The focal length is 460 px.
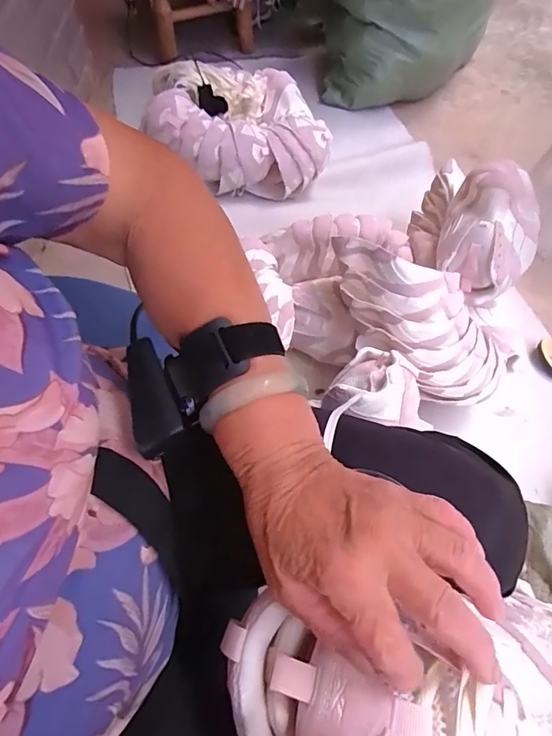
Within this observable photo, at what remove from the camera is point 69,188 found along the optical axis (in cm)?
23.0

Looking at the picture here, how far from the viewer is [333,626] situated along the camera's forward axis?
23.7 cm

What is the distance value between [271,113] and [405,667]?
1.11m

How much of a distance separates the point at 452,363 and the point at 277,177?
1.962ft

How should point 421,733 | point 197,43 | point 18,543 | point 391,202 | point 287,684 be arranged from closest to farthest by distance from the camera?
1. point 18,543
2. point 421,733
3. point 287,684
4. point 391,202
5. point 197,43

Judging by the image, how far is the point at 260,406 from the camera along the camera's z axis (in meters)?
0.26

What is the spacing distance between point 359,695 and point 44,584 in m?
0.16

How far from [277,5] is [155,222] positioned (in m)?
1.61

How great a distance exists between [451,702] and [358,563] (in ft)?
0.30

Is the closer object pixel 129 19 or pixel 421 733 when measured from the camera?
pixel 421 733

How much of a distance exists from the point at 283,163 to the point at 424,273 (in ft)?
1.63

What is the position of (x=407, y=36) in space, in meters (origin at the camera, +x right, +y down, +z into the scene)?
(0.330, -0.832, 1.071)

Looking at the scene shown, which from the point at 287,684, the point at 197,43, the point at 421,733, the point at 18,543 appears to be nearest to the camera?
the point at 18,543

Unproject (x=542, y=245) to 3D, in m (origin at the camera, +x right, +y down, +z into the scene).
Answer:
(0.614, -0.284, 1.015)

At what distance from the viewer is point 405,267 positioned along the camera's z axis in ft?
2.17

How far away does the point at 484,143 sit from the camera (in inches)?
52.26

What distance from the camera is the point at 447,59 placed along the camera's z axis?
3.510 feet

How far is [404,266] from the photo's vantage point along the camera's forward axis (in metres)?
0.66

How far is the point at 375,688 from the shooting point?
24.3cm

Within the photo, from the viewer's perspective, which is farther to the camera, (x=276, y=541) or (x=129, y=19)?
(x=129, y=19)

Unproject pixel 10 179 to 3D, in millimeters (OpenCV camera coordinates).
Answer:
(-119, -86, 209)

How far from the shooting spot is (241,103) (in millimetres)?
1022

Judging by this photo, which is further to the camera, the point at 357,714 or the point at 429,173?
the point at 429,173
